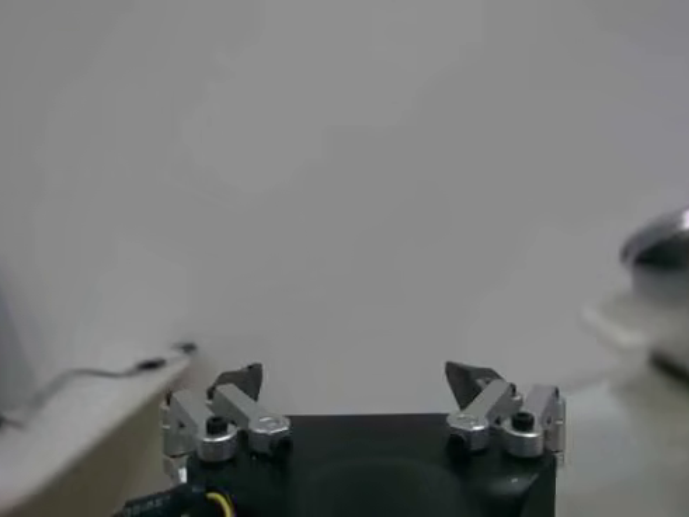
the spot at pixel (199, 118) z-depth (inches):
26
the spot at pixel (656, 141) camera depth (inches):
24
the spot at pixel (644, 170) range from camera (inches):
24
camera range to the spot at pixel (615, 87) (inches):
24
the spot at pixel (199, 118) to the spot at pixel (564, 294) straight line (inches):
22
the spot at pixel (564, 294) camera range (inches):
25
sensor-to-spot at pixel (320, 72) distance (inches):
25
the spot at pixel (32, 83) z distance from camera (inches):
27
